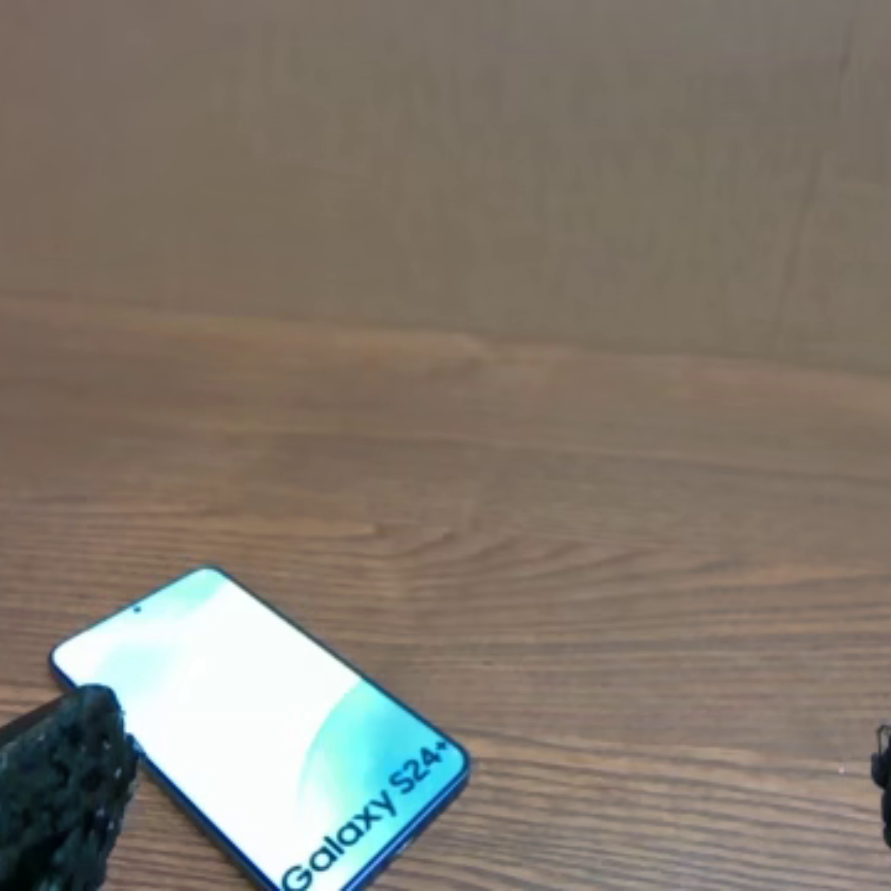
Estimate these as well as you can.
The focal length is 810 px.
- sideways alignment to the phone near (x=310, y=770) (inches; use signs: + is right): -2.8
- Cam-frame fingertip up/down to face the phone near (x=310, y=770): down
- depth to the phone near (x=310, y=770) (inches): 10.6
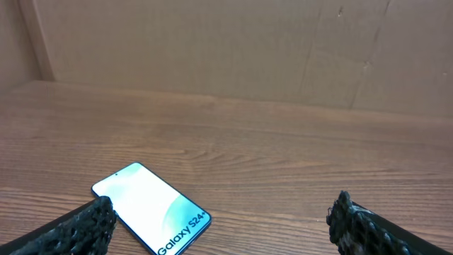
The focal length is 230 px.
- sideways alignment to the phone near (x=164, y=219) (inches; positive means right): -2.9
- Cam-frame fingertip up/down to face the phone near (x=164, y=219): down
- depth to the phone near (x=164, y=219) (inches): 10.6
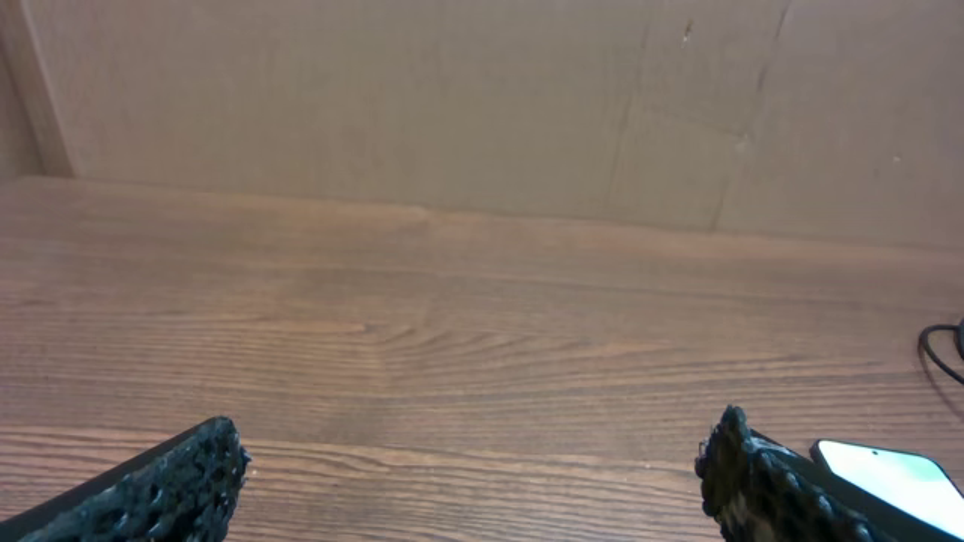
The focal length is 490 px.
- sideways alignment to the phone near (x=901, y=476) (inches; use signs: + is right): 10.2
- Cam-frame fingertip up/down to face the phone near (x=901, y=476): down
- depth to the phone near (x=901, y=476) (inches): 11.8
